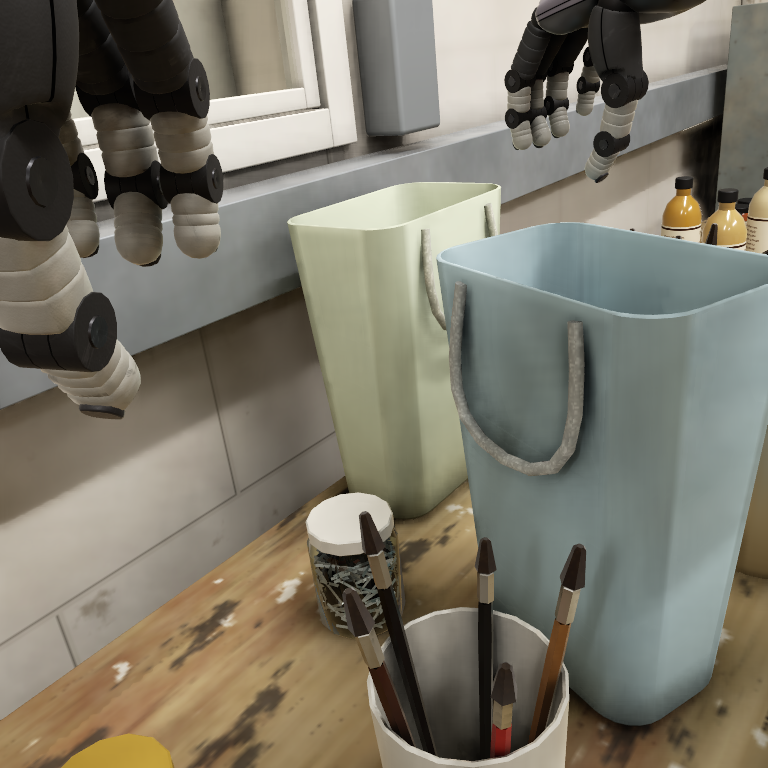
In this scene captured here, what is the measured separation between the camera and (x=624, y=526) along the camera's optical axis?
1.320ft

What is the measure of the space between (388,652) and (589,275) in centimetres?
30.6

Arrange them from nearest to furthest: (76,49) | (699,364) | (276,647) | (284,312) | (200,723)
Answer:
(76,49) → (699,364) → (200,723) → (276,647) → (284,312)

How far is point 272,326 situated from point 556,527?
1.485ft

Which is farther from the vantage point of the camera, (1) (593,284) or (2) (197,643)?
(2) (197,643)

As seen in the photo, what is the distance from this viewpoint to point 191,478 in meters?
0.760

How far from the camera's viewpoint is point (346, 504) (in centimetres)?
58.8

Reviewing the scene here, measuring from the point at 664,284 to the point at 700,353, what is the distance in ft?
0.440

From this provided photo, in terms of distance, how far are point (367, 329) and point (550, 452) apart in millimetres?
243

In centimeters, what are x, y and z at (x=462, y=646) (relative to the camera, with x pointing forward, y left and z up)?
(41.0, -4.5, -15.0)

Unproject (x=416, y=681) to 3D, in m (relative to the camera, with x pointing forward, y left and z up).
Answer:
(0.388, -0.018, -0.161)

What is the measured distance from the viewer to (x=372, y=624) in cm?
30.4

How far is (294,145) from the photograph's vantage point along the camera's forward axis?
0.767 m

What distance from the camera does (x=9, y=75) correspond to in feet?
0.369

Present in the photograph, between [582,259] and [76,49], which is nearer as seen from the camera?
[76,49]

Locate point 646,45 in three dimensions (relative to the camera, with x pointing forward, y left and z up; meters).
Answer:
(1.478, -0.539, 0.696)

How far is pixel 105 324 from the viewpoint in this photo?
15.2 cm

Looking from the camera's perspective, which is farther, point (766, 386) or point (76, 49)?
point (766, 386)

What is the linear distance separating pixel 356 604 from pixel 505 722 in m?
0.082

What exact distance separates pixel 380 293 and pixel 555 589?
273 mm

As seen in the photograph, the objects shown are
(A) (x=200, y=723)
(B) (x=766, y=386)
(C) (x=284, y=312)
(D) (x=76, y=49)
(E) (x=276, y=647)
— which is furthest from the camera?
(C) (x=284, y=312)

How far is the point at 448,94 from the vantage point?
98.5cm

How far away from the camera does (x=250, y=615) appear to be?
2.033ft
